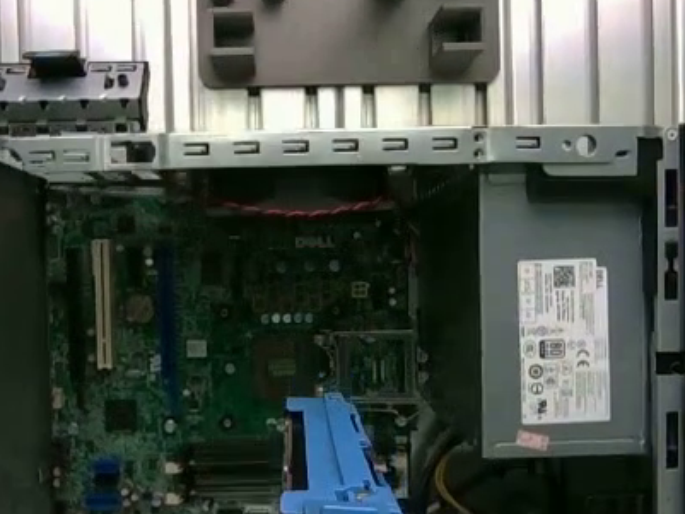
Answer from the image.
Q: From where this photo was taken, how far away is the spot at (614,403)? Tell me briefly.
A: Looks like 32.7 cm.
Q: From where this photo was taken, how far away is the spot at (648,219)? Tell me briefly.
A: Looks like 32.5 cm.
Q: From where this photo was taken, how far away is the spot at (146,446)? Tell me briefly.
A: Looks like 44.5 cm.
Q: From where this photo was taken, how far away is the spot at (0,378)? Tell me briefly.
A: Looks like 32.9 cm.
